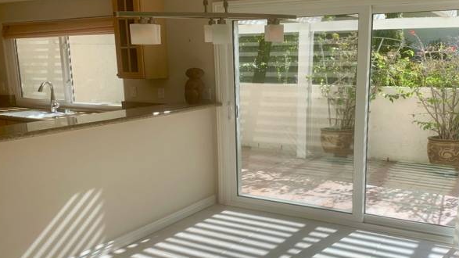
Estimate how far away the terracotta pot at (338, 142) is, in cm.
377.9
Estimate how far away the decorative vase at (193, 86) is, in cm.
402.7
